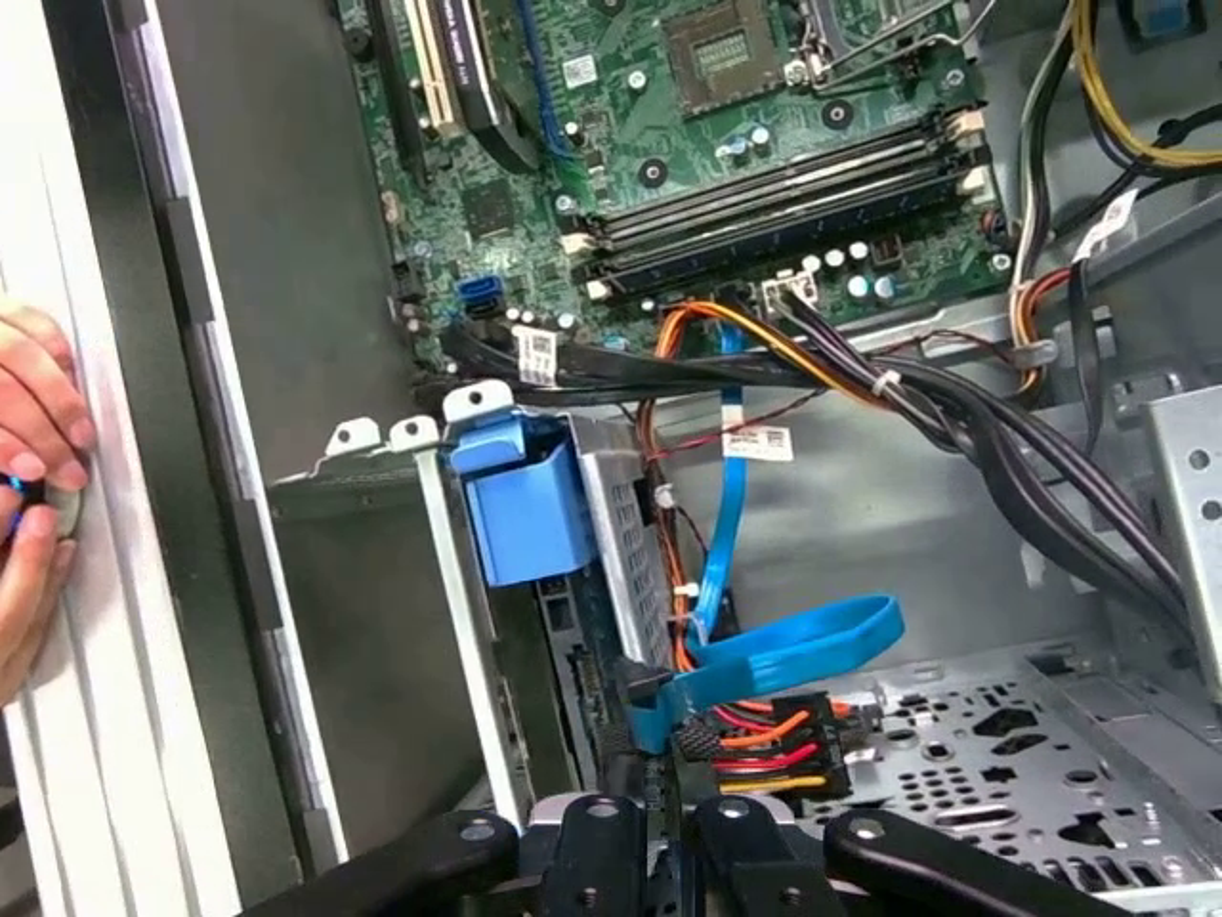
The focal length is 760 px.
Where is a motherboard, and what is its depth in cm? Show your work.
Location: (592, 163)
Edge pixels: (380, 186), (982, 127)
Size in pixels = sqrt((982 - 380)^2 + (186 - 127)^2) = 605 px
Actual size: about 24.6 cm
Depth = focal length * actual size / size in pixels = 760 * 24.6 / 605 = 30.9 cm
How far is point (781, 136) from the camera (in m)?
0.300
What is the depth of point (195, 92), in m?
0.215
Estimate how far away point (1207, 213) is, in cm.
16.2
